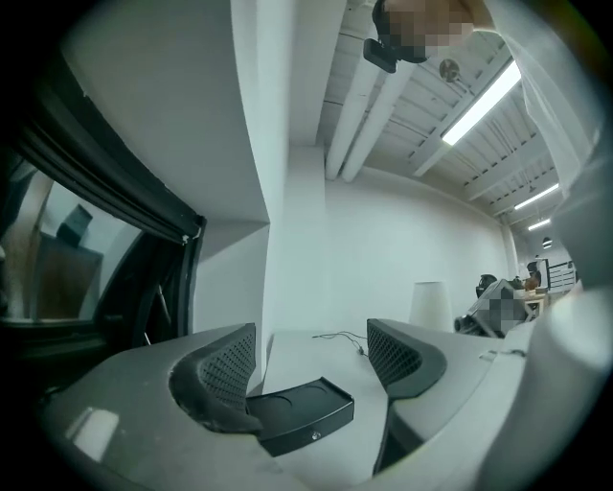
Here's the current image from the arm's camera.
From where the picture was taken, the surface at 308,180 is about 131cm away.
From where the picture was taken, the surface at 277,262 is about 94cm away.
From where the picture was taken, the surface at 380,263 is about 138cm away.
From where the picture was taken, the surface at 315,213 is about 124cm away.
